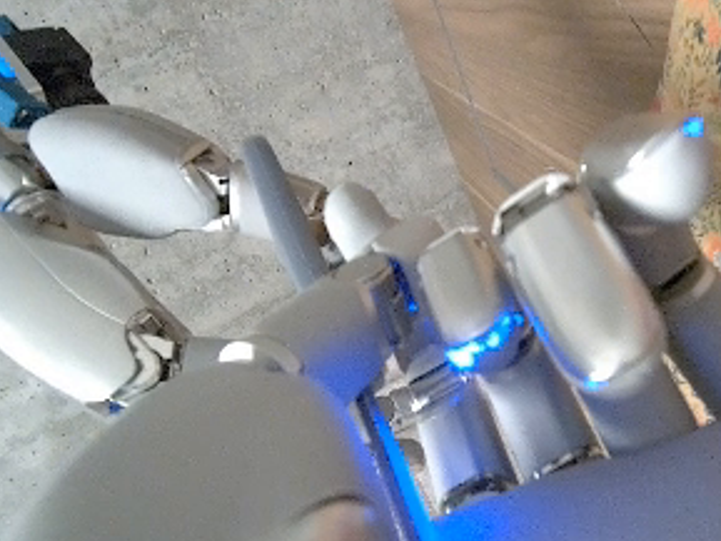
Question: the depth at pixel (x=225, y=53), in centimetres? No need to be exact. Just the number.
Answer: 84

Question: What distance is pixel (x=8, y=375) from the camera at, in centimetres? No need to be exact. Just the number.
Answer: 97

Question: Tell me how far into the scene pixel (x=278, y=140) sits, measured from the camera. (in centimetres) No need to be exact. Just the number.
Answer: 89

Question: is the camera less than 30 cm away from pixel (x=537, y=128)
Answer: no

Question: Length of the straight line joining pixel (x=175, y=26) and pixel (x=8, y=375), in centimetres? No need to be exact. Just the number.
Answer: 54

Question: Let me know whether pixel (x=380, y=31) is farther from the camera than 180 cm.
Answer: no

